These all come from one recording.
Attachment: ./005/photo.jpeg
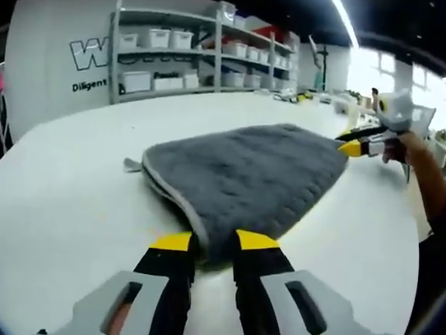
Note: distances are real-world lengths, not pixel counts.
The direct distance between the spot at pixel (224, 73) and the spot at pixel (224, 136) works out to 332.7 cm.
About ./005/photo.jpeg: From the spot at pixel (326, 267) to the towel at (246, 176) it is 12.3 cm.
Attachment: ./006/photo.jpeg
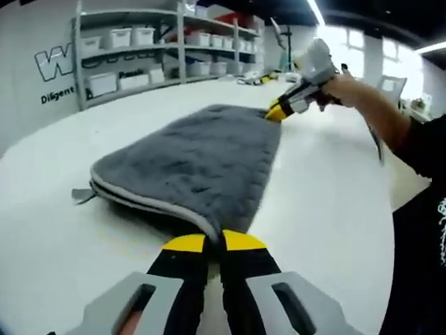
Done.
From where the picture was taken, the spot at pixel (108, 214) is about 15.4 cm away.
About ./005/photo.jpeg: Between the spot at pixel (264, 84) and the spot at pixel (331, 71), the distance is 296.4 cm.
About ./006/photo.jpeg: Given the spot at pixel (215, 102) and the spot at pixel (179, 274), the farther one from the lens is the spot at pixel (215, 102).
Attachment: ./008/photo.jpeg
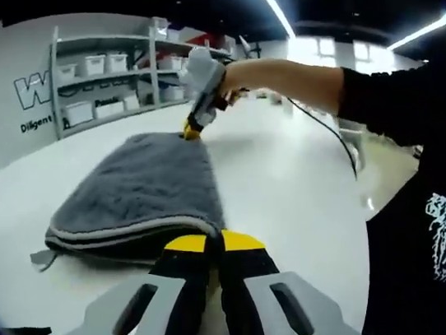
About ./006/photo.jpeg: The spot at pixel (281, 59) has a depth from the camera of 174.4 cm.
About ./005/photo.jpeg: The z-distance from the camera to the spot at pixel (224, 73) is 308.0 cm.
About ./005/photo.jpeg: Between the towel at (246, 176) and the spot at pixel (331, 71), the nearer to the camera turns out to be the towel at (246, 176).
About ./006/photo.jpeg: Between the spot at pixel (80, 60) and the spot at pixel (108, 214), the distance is 206.8 cm.
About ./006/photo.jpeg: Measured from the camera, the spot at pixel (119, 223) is 14.6 cm away.
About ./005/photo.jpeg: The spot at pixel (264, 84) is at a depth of 345.3 cm.
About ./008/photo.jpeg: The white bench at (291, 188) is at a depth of 21.5 cm.
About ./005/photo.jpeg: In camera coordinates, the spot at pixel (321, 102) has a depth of 128.6 cm.
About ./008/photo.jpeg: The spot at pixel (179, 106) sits 128.6 cm from the camera.
